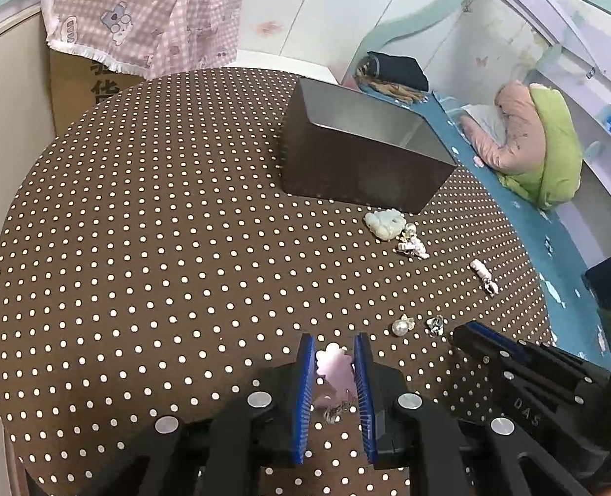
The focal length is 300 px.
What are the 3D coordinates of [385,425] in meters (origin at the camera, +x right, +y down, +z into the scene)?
(0.020, 0.047, 0.068)

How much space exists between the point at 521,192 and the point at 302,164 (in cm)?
148.3

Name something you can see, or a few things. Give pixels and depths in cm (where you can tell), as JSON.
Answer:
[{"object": "dotted tablecloth", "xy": [139, 257], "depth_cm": 17.4}, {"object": "pink checked cloth", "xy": [139, 11]}, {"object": "pink flower-shaped clip", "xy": [336, 372], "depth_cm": 12.1}]

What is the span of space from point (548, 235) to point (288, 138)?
4.819 ft

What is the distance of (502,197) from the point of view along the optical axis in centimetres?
113.8

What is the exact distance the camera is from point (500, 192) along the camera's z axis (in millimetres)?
1152

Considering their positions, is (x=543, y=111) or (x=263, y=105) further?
(x=543, y=111)

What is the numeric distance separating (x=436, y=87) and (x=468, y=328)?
1.864m

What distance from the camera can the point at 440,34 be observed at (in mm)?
1279

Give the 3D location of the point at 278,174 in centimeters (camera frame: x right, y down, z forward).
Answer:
(-2.5, -6.4, 26.2)

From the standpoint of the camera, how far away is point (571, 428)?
0.285ft

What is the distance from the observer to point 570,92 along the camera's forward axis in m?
1.140

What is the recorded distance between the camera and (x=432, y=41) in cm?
131.9

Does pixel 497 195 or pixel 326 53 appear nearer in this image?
pixel 497 195

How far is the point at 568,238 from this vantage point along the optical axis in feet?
4.037

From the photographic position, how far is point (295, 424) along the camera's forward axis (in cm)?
7.1

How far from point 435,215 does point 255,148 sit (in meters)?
0.198

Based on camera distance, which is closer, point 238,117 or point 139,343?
point 139,343
